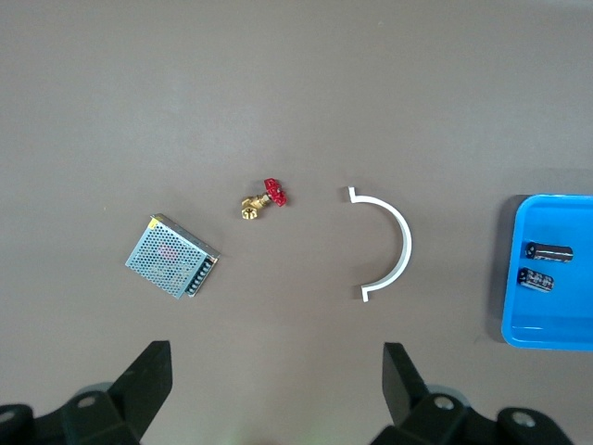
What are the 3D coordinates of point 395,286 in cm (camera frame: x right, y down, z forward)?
(17.0, 10.7, 63.6)

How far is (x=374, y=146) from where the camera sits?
59.9 cm

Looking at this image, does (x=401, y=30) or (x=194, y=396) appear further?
(x=194, y=396)

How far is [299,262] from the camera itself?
63.6 cm

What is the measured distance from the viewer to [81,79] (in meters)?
0.600

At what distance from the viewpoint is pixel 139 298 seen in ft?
2.158

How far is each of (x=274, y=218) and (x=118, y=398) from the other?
1.693ft

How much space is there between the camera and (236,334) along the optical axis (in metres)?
0.662

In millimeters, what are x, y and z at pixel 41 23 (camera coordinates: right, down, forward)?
(-426, -334, 588)

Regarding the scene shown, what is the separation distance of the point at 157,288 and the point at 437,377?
1.772ft

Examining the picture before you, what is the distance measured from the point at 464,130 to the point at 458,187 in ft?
0.311

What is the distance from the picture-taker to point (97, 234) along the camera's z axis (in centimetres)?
64.1

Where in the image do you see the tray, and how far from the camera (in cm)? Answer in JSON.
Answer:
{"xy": [556, 330], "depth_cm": 62.9}

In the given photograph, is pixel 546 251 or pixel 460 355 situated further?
pixel 460 355

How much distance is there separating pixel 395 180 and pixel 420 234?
0.103m

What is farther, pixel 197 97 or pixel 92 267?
pixel 92 267

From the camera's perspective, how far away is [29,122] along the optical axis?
61.4 centimetres

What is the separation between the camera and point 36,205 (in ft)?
2.089
